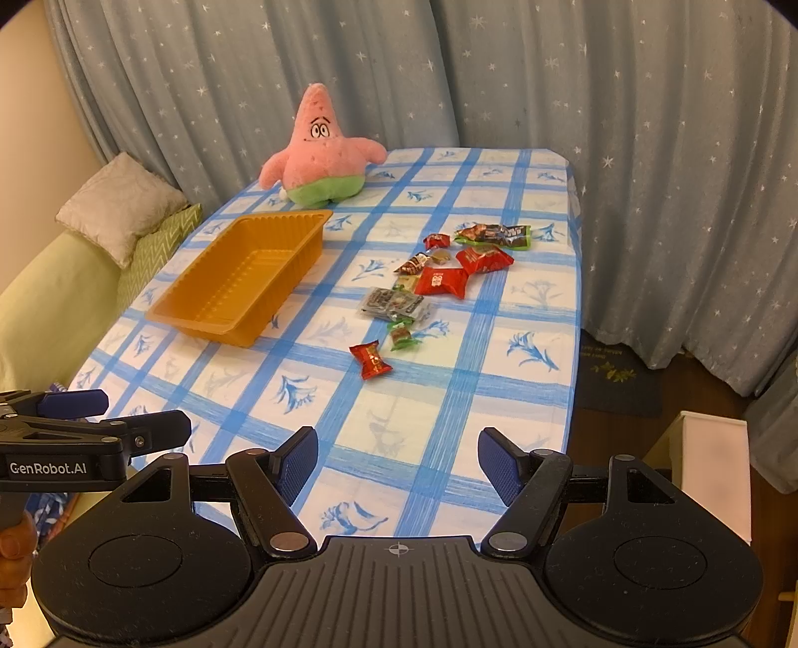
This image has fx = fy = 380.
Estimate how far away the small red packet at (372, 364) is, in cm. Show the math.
True size ≈ 4.0 cm
Endpoints: (363, 343), (378, 376)
Size in pixels = √((378 - 363)² + (376 - 343)²) = 36 px
Depth = focal length · true size / size in pixels = 380 · 4.0 / 36 = 42.2 cm
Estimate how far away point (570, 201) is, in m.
0.58
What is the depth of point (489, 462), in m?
0.12
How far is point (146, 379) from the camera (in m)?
0.47
